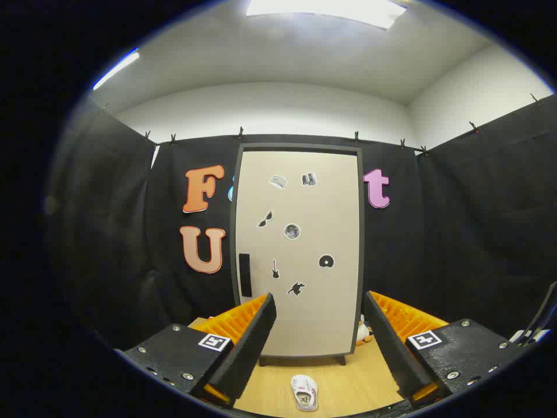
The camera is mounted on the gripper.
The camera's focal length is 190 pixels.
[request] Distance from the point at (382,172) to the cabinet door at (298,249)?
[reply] Measured point to point, the cabinet door at (298,249) and the point at (382,172) are 956 mm apart.
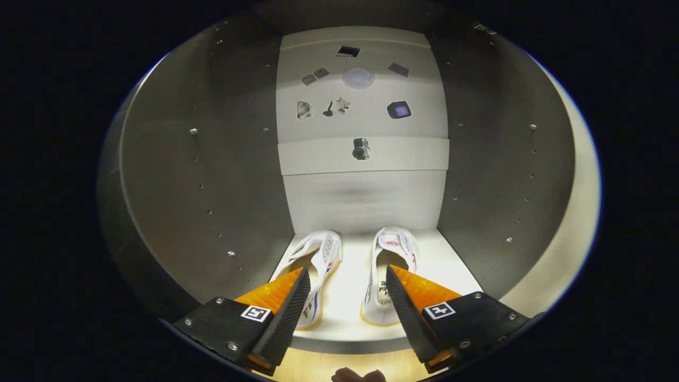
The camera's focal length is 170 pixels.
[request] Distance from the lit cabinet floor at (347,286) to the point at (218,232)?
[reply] Measured point to point, the point at (218,232) and the lit cabinet floor at (347,286) are 194 mm apart.
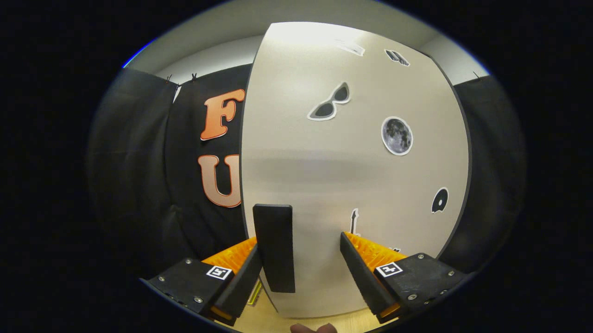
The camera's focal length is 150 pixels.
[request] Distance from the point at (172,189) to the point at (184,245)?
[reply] Measured point to point, the point at (184,245) and the point at (172,189) are 399 mm apart.
